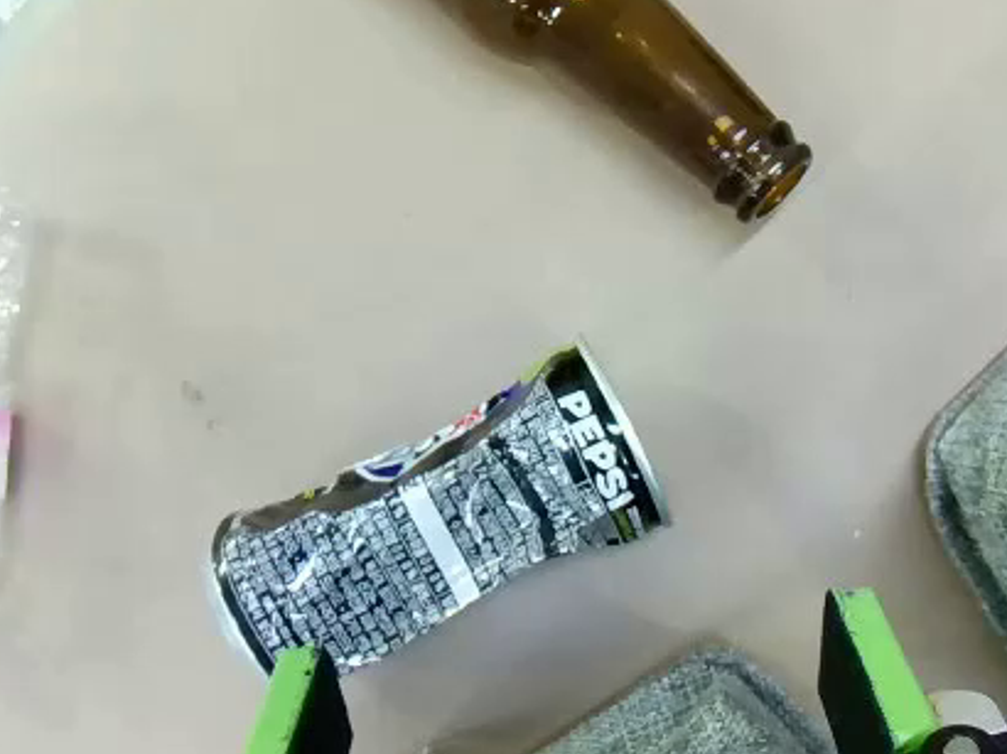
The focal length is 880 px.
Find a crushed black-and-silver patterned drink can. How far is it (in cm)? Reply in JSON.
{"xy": [352, 568], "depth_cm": 20.3}
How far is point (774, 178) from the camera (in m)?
0.202
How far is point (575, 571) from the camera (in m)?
0.235
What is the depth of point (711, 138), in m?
0.203
